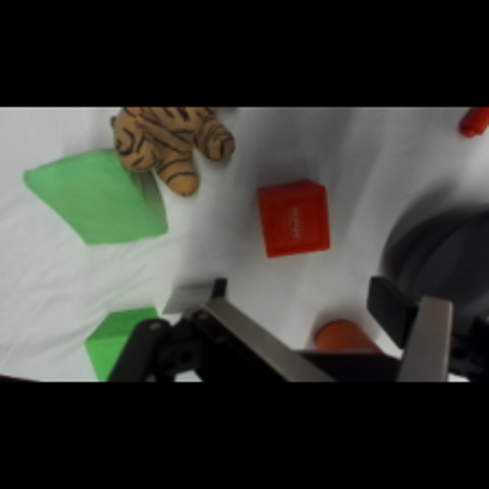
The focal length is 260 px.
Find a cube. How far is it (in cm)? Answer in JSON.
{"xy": [293, 217], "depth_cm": 22.6}
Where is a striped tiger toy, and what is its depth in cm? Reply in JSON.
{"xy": [173, 142], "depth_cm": 22.7}
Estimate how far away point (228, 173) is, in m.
0.264
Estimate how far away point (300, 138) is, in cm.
25.3
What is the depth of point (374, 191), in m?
0.267
